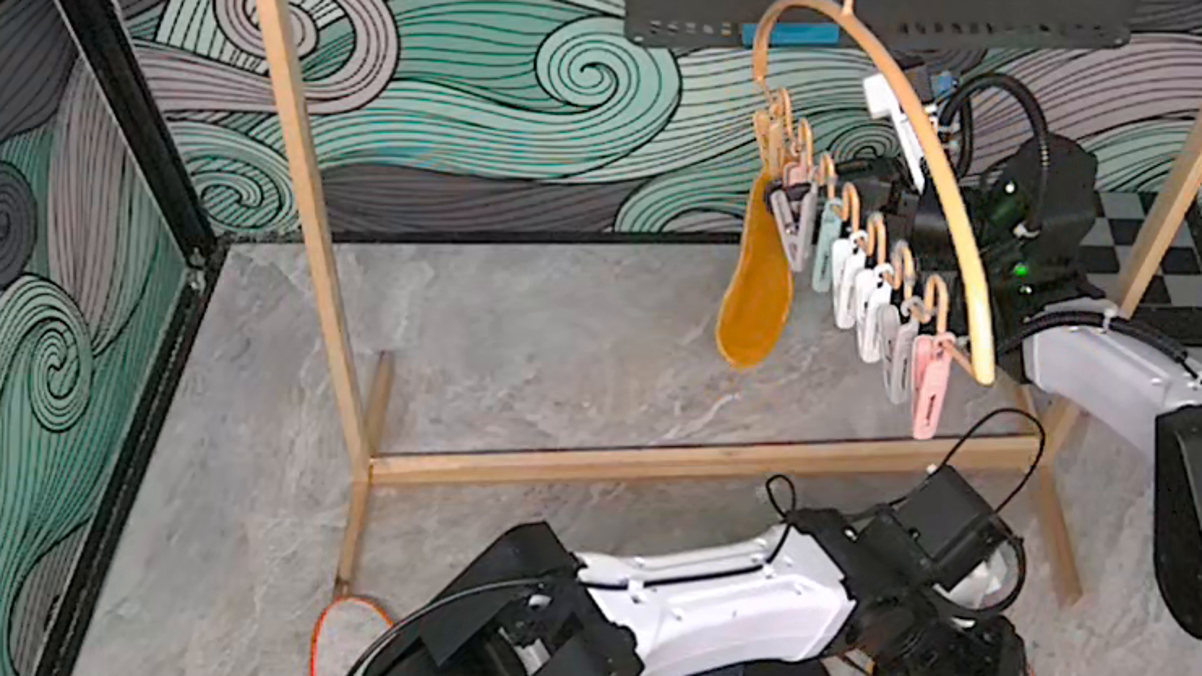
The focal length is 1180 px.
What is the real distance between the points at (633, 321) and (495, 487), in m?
0.228
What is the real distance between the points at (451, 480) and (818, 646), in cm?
47.2
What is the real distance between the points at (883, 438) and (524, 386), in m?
0.340
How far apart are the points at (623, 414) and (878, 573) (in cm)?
45.6
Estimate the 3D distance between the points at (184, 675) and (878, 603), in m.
0.580
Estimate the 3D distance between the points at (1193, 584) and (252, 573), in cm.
74.4
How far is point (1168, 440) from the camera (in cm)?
63.0
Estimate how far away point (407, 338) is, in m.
1.158
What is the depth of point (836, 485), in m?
1.028
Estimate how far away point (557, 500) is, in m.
1.032
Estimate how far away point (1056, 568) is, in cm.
98.3
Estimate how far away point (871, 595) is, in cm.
66.1
